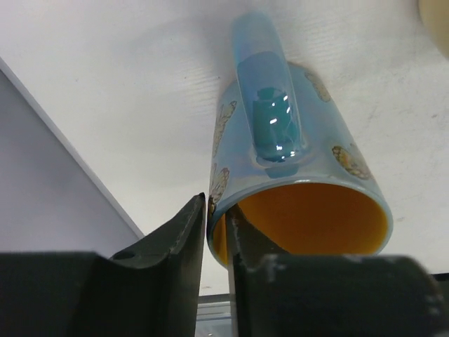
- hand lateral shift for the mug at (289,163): Right by 30 mm
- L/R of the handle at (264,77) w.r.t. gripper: Right
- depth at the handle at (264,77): 93 mm
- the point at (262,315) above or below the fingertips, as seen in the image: Below
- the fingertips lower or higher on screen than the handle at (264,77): Lower
